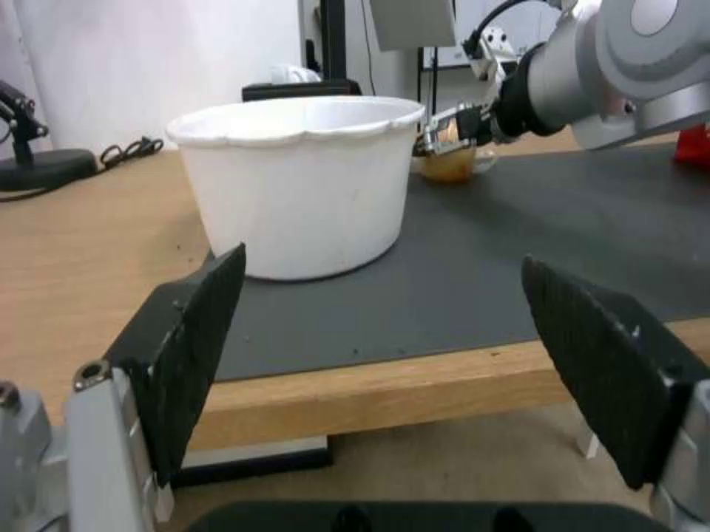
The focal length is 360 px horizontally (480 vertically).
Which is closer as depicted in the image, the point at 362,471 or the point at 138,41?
the point at 138,41

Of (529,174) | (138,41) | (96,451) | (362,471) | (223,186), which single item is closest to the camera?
(96,451)

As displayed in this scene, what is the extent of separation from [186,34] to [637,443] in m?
0.858

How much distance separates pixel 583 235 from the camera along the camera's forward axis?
1.117 ft

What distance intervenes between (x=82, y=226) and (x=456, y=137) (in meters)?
0.455

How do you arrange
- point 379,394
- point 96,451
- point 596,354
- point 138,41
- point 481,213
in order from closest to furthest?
point 96,451
point 596,354
point 379,394
point 481,213
point 138,41

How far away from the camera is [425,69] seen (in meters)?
2.774

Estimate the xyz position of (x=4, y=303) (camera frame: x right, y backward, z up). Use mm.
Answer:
(-284, -287, -22)

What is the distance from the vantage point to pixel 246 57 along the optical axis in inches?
29.57

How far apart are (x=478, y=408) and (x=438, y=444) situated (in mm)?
1043

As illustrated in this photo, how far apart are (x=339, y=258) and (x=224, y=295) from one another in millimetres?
177

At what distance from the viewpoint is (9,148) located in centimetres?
71.8

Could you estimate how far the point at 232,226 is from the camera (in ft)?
0.908

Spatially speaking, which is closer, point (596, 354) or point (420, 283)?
point (596, 354)

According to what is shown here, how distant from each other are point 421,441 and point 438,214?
3.035 ft

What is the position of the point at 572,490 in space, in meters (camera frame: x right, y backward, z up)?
(0.636, -1.036, -0.491)

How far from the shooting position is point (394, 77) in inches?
114.40

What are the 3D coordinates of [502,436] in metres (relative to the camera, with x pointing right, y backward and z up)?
(0.494, -1.189, -0.423)

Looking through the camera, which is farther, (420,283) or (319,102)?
(319,102)

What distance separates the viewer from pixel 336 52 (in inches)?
34.86

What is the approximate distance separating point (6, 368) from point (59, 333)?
3.2 cm

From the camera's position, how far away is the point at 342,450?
3.827 ft

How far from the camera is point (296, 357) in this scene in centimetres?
22.4
